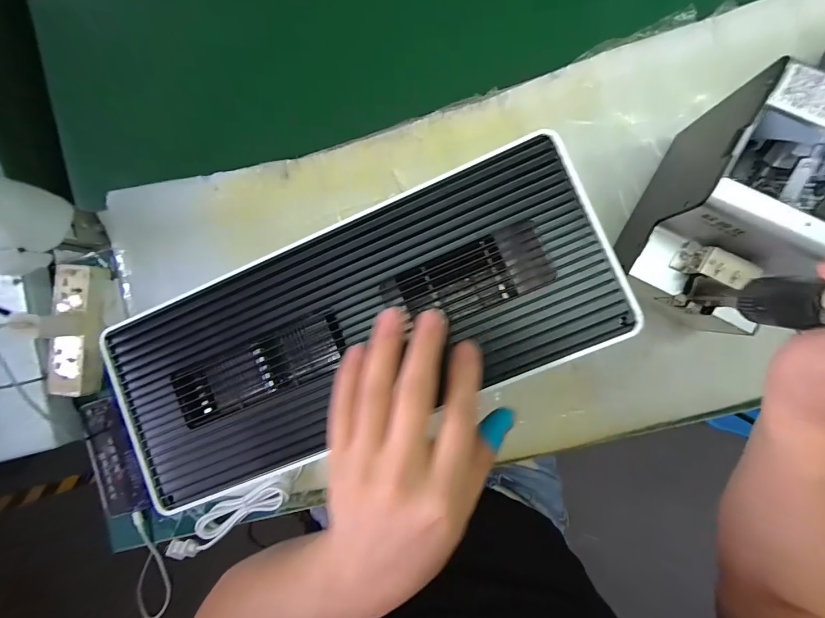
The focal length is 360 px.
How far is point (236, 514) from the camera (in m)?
0.455
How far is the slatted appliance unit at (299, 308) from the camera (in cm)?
25.9
